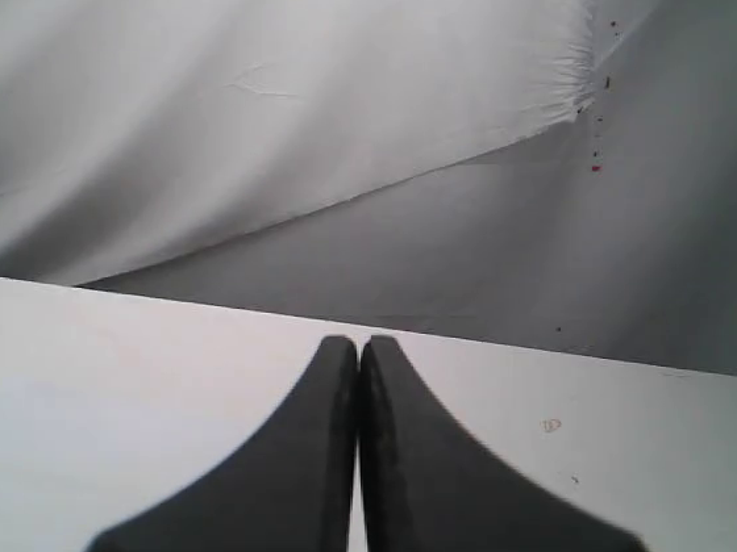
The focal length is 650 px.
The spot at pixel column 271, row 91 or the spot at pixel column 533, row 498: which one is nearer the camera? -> The spot at pixel column 533, row 498
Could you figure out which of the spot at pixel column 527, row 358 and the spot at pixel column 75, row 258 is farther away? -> The spot at pixel column 75, row 258
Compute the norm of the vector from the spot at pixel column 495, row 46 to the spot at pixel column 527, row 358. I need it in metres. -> 0.404 m
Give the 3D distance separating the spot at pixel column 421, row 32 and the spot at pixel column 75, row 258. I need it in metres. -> 0.654 m
